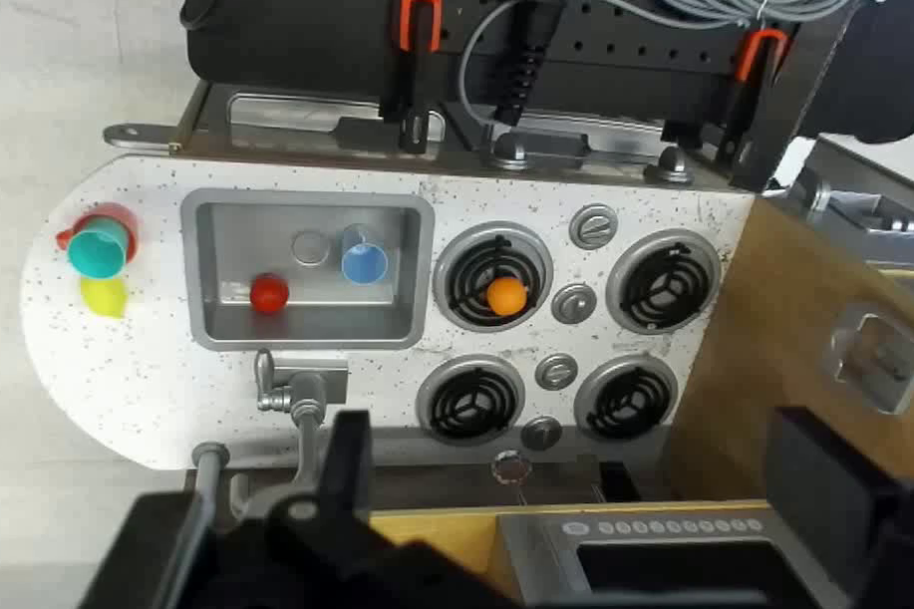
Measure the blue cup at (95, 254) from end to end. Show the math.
Real size ≈ 5.7 cm
Edges: (80, 273), (121, 224)
Size in pixels = √((121 − 80)² + (273 − 224)²) = 64 px
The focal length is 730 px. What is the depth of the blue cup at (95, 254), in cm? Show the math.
Depth = focal length × real size / size in pixels = 730 × 5.7 / 64 = 65.0 cm
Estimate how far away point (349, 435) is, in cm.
14.2
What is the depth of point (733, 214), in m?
0.774
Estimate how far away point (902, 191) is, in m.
0.790
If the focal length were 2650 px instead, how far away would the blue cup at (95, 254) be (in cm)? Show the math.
Depth = focal length × real size / size in pixels = 2650 × 5.7 / 64 = 236.0 cm
